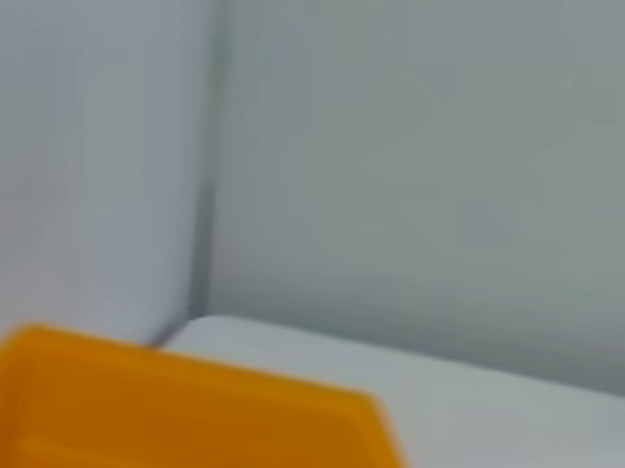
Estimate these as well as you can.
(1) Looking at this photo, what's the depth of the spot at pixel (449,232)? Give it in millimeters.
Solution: That's 937 millimeters.
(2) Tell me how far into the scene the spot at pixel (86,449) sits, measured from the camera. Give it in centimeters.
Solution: Roughly 65.3 centimeters.
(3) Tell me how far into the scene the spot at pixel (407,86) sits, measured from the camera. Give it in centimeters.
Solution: Depth: 90.8 centimeters.
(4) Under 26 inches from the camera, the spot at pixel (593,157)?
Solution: No
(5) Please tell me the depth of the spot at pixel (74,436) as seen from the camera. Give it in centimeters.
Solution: 65.4 centimeters or so.
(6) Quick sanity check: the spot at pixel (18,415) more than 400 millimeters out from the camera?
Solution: Yes
